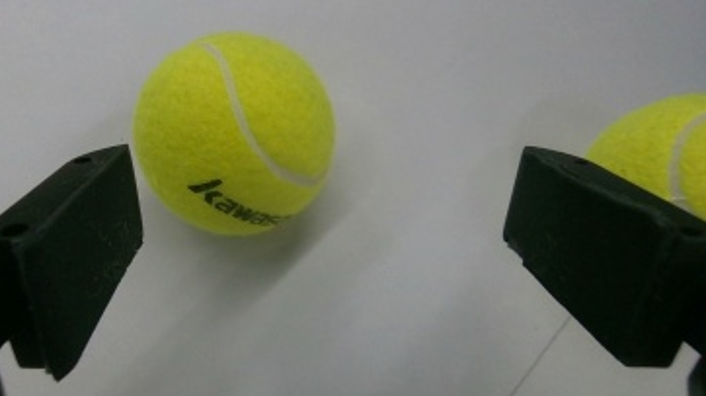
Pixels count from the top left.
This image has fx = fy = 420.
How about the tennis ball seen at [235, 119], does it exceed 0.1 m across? Nope.
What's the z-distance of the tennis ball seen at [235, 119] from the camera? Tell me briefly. The depth of the tennis ball seen at [235, 119] is 0.114 m.
